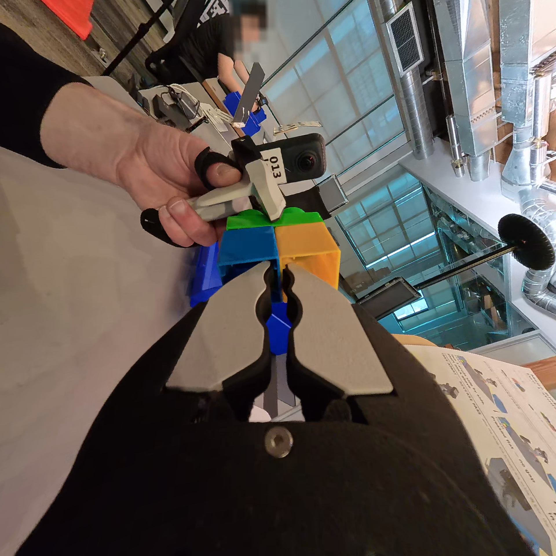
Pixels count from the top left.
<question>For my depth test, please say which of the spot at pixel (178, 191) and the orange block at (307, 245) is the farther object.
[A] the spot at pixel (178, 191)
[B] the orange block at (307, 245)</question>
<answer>A</answer>
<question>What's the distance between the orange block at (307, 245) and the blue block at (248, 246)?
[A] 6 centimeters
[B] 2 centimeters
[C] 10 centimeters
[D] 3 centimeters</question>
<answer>D</answer>
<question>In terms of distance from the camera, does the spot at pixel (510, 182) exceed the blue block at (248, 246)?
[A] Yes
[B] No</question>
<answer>A</answer>
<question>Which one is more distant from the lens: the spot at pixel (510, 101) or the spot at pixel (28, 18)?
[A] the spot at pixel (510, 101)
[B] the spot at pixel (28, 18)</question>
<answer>A</answer>
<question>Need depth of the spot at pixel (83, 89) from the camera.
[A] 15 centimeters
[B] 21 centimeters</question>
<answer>B</answer>
